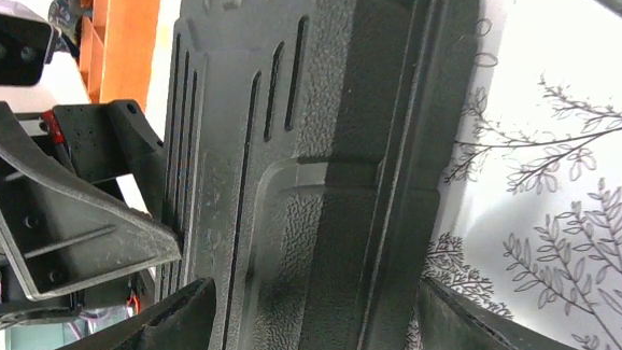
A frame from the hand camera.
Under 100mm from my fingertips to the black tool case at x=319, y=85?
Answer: yes
